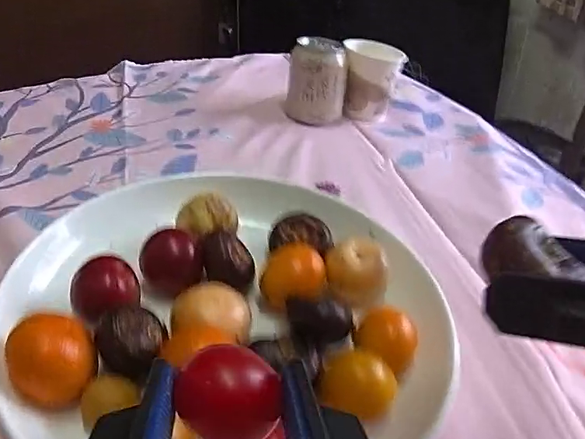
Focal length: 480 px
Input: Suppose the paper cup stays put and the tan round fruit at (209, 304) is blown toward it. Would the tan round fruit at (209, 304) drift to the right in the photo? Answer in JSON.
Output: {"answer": "yes"}
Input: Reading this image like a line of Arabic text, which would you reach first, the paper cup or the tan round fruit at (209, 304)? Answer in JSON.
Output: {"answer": "the paper cup"}
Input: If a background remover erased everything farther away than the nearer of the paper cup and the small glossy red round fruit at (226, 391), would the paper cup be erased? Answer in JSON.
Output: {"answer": "yes"}
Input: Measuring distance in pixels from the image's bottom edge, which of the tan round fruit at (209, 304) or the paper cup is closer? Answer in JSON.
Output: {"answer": "the tan round fruit"}
